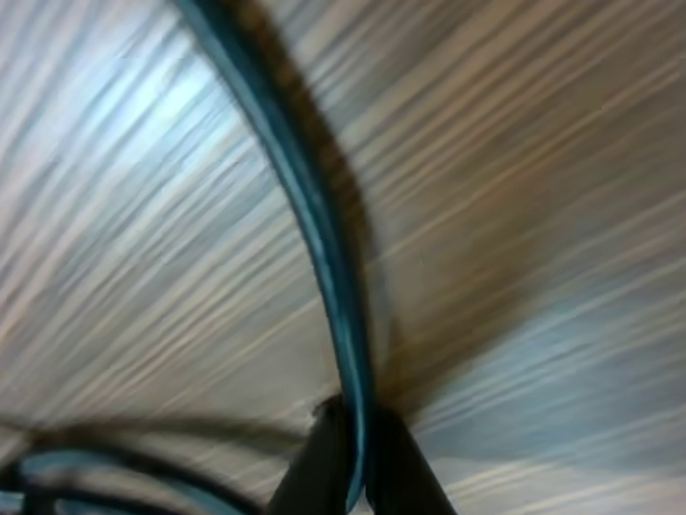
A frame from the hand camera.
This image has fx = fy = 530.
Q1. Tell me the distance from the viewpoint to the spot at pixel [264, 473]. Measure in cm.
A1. 11.5 cm

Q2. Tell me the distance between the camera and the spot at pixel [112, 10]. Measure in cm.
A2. 6.2 cm

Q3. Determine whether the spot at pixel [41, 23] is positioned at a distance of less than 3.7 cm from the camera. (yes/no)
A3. no

